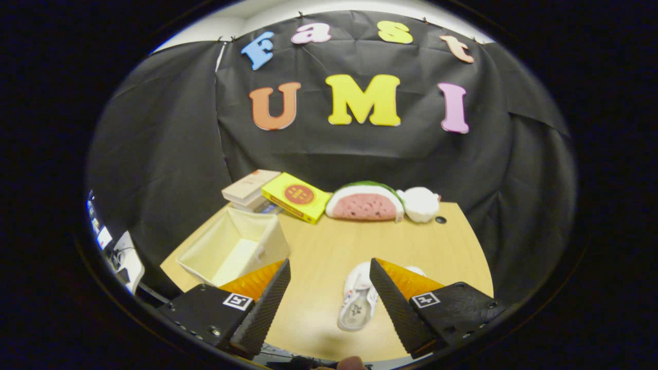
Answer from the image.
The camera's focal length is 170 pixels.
I need the actual distance from the worktop @ column 329, row 246 to the storage box @ column 234, row 246, not the on-screen one.
roughly 12.9 in
What is the distance between the camera and the surface at column 365, row 77?
roughly 24.4 in
What depth would a depth sensor at the camera report for the surface at column 312, row 153?
roughly 34.2 in
Depth reading at the worktop @ column 329, row 246?
roughly 19.7 in
